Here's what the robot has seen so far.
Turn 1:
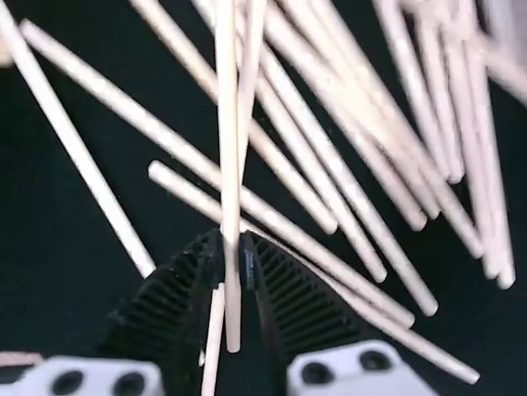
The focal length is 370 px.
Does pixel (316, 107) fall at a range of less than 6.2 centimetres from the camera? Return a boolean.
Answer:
False
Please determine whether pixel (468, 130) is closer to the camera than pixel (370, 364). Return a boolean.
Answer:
False
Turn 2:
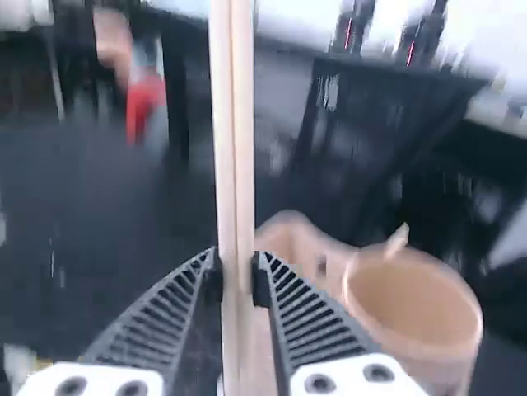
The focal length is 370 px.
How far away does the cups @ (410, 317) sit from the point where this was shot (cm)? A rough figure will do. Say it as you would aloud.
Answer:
Twenty-five centimetres
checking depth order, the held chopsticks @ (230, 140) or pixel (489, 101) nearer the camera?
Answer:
The held chopsticks @ (230, 140)
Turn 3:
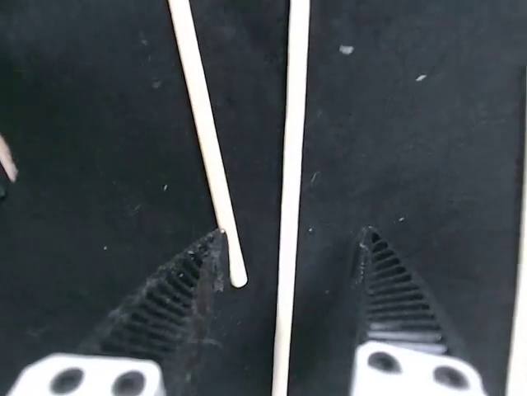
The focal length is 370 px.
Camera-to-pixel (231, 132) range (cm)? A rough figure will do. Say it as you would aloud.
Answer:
Twelve centimetres
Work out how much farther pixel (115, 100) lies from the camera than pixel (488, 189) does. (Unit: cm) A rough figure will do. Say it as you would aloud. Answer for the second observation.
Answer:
Forty-nine centimetres
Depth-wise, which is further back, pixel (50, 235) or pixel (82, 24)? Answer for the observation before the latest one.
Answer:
Pixel (82, 24)
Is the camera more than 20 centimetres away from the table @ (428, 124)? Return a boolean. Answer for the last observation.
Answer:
False
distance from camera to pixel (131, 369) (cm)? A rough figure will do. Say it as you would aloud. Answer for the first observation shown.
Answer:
Seven centimetres
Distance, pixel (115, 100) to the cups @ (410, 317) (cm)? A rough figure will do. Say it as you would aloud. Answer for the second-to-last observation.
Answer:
Two hundred eight centimetres
